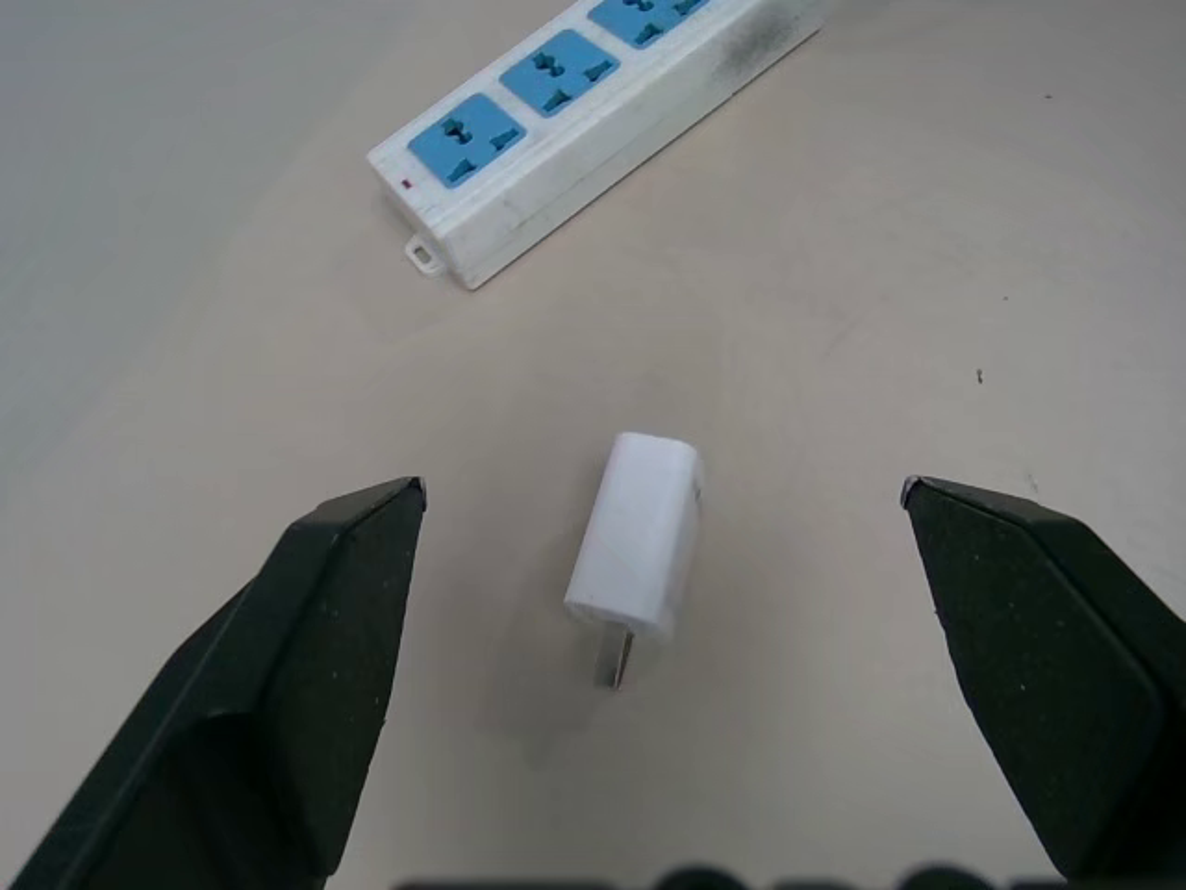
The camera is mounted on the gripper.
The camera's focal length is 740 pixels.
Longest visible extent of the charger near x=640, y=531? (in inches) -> 2.6 inches
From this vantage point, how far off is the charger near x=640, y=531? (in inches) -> 6.7 inches
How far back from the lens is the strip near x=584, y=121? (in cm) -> 24.3 centimeters
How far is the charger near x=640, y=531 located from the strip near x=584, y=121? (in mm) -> 149 millimeters
